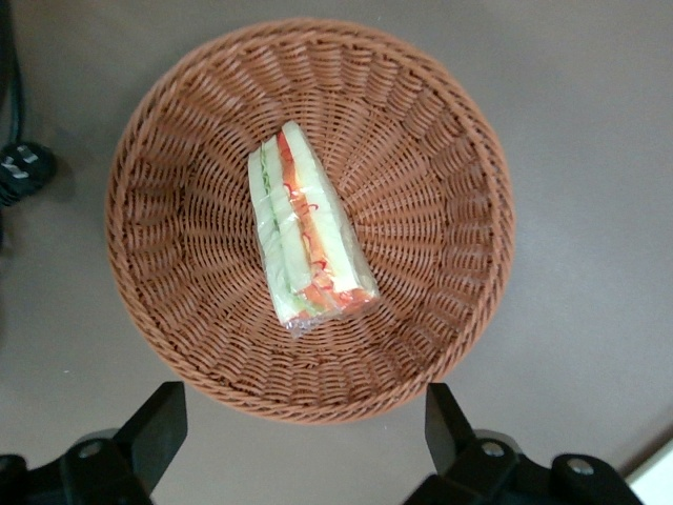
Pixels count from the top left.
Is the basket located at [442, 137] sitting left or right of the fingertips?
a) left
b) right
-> b
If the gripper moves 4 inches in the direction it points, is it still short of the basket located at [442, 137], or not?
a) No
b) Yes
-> b
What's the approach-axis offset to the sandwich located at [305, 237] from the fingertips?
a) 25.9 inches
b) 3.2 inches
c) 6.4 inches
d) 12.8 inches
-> b
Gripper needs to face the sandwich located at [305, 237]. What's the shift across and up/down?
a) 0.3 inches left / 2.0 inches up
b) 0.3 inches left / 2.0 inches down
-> a
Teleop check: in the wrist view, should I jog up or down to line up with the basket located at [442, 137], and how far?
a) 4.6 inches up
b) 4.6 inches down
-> a
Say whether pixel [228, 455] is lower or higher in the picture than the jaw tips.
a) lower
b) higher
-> a
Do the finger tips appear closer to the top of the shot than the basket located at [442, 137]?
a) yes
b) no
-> b
